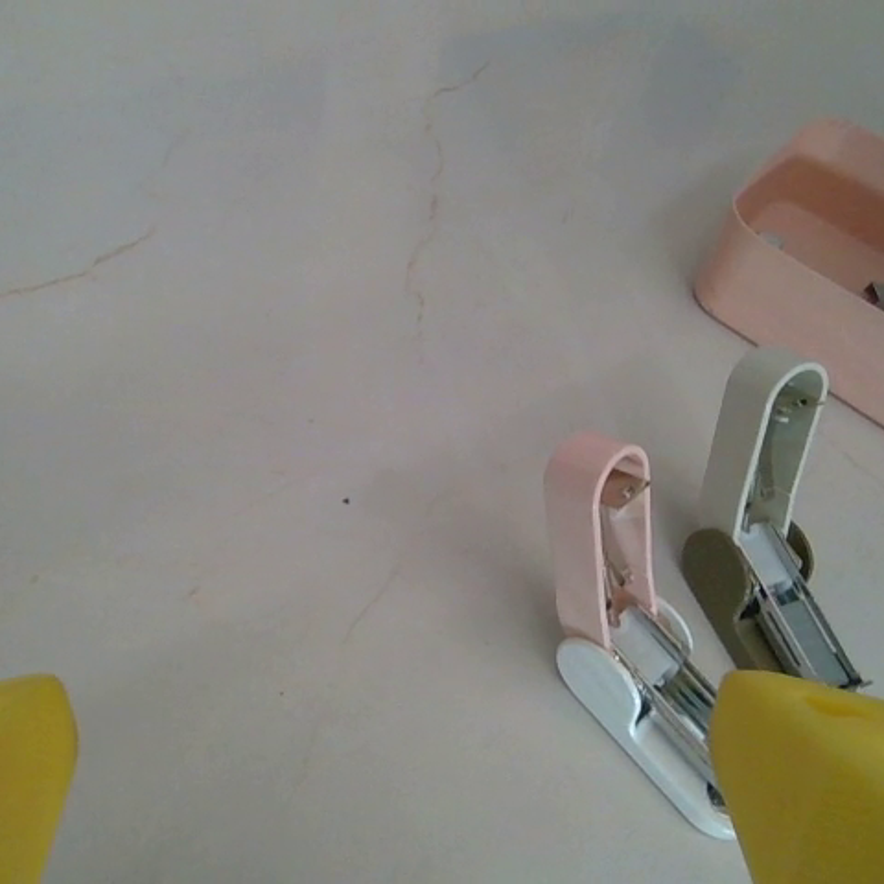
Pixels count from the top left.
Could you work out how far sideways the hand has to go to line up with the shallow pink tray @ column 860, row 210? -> Right 23.0 cm
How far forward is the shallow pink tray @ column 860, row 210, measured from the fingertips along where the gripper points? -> 29.6 cm
